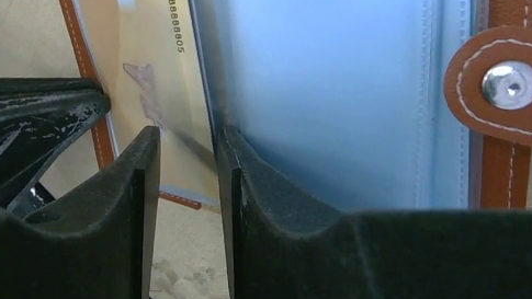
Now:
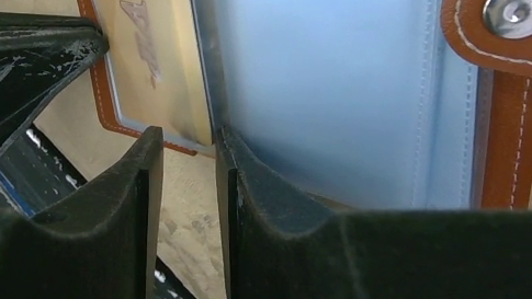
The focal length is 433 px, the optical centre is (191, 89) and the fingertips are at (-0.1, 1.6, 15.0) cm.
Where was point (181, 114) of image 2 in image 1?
[186, 166]
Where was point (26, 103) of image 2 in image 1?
[31, 163]
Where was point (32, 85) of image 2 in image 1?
[37, 147]
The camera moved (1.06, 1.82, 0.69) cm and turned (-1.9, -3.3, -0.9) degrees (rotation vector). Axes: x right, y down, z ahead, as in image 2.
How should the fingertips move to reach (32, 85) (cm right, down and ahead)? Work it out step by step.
In image 1: (37, 147)
Lens distortion: small
Without the rotation = (37, 147) rotated by (1.9, 3.3, 0.9) degrees = (64, 129)
Shift in y = 129 − 85 = 44 px
Pixels from centre = 129 − 89 = 40 px
Depth = (focal length × move down − pixels from centre × move ahead) / shift = (433 × 1.82 − 40 × 0.69) / 44 = (788.06 − 27.6) / 44 = 760.46 / 44 = 17.3 cm
Right of the camera = (x − centre x) × depth / focal length = (32 − 191) × 17.3 / 433 = -6.4 cm
Down from the camera = (y − centre y) × depth / focal length = (85 − 89) × 17.3 / 433 = -0.2 cm
From the fingertips = (right, down, depth) − fingertips = (-6.4, -0.2, 17.3) − (-0.1, 1.6, 15.0) = (-6.3, -1.8, 2.3) cm
Between the fingers? no
